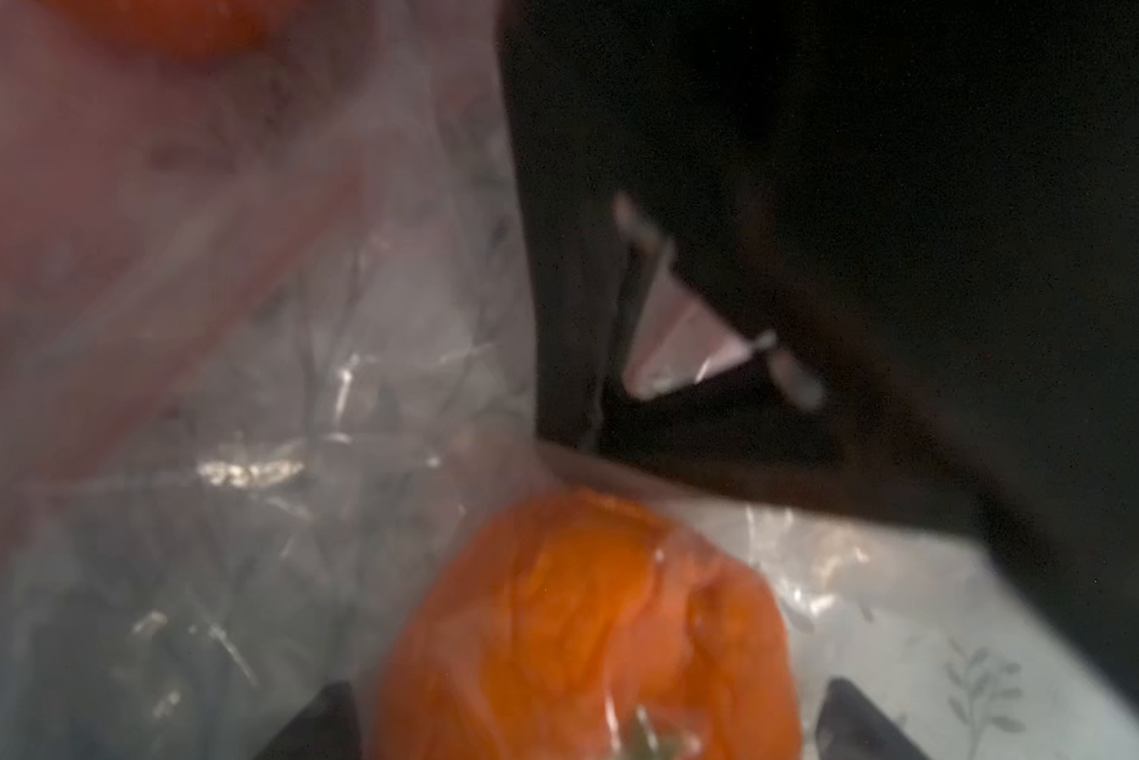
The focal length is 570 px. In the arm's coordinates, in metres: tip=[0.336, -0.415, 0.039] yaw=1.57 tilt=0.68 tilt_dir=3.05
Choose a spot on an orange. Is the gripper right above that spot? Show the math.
Orange: at (590, 668)
Where the gripper would land: (586, 706)
Offset right in the image ≈ -0.001 m
Offset up in the image ≈ 0.010 m
Image right, in the arm's axes = (cos(yaw), sin(yaw)) = (cos(1.57), sin(1.57)) = (0.001, 1.000)
Image up, in the arm's axes = (-sin(yaw), cos(yaw)) = (-1.000, 0.001)
Move = offset right × image right + offset up × image up = -0.001 × (0.001, 1.000) + 0.010 × (-1.000, 0.001) = (-0.010, -0.001) m
New position = tip + move = (0.336, -0.415) + (-0.010, -0.001) = (0.326, -0.416) m
Length of the move = √((-0.010)² + (-0.001)²) = 0.010 m
Lined up (within 0.02 m)? 0.010 < 0.02, so yes
